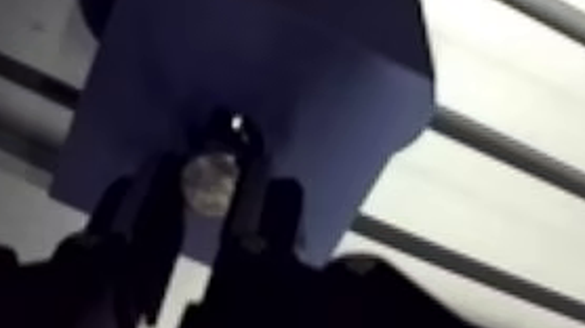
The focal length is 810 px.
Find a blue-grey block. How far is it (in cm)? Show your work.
Pixel: (266, 30)
Edges: (100, 40), (430, 117)
Size in pixels = sqrt((430 - 100)^2 + (117 - 40)^2) = 339 px
Physical size ≈ 7.7 cm
Distance = focal length * physical size / size in pixels = 810 * 7.7 / 339 = 18.4 cm
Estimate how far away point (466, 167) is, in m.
0.276
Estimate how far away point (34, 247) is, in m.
0.283
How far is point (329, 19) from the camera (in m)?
0.178
